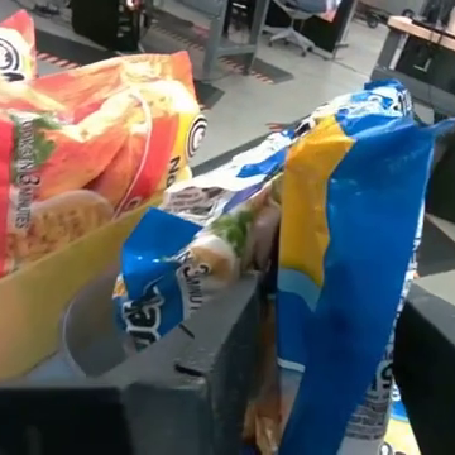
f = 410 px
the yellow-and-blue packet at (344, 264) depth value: 7 cm.
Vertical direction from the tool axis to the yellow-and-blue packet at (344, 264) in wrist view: Up.
